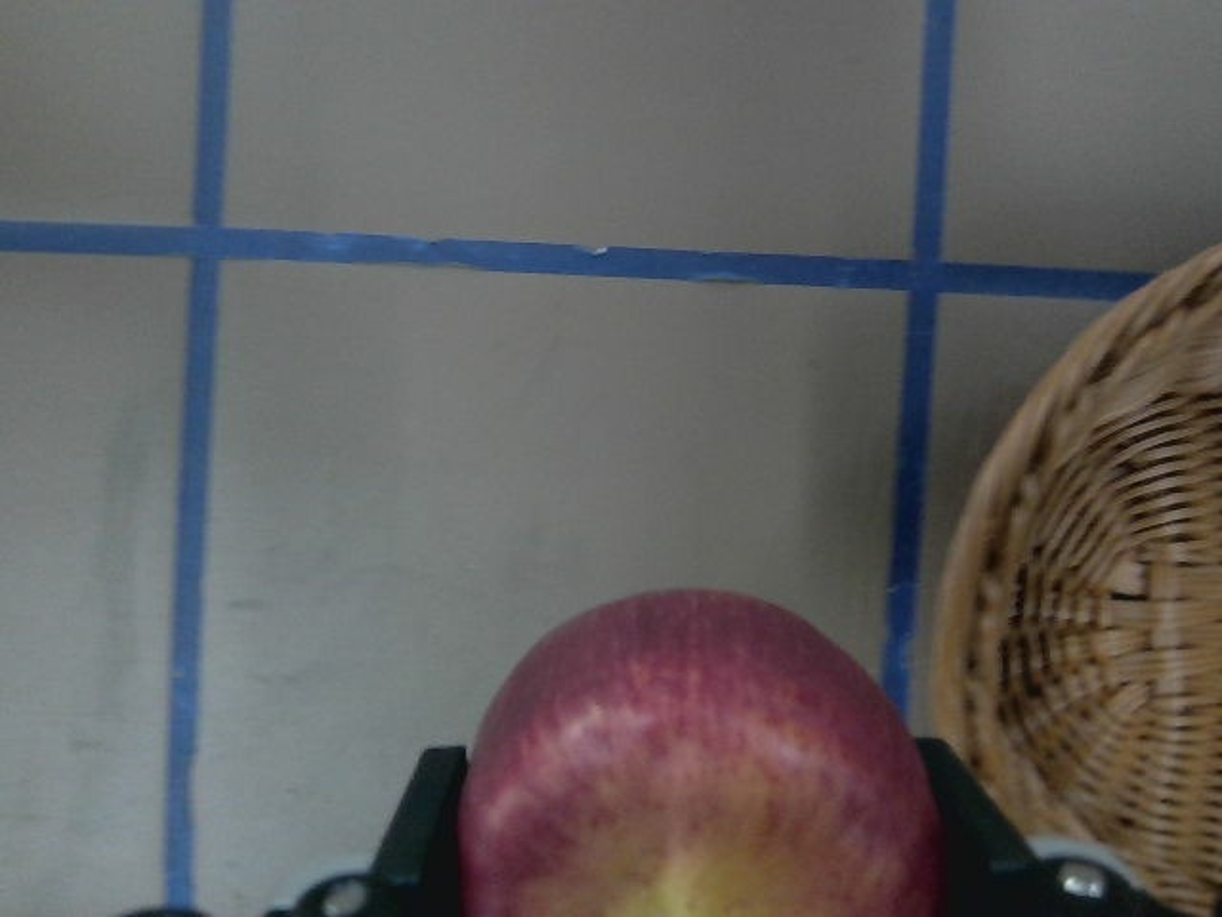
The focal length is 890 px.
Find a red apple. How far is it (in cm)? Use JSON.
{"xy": [684, 755], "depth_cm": 12.5}
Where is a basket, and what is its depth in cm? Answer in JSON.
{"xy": [1075, 686], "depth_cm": 28.3}
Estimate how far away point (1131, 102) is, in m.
0.29
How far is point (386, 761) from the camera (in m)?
0.30
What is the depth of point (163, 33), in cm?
28.9
